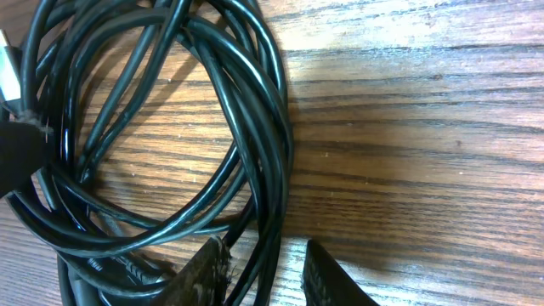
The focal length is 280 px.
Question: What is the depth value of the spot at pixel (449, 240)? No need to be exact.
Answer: About 88 mm

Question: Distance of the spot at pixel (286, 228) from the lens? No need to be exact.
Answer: About 105 mm

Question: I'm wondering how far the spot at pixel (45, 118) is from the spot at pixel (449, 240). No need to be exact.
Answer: About 164 mm

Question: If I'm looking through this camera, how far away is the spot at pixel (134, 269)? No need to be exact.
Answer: About 123 mm

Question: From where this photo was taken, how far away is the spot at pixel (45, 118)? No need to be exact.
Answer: About 118 mm

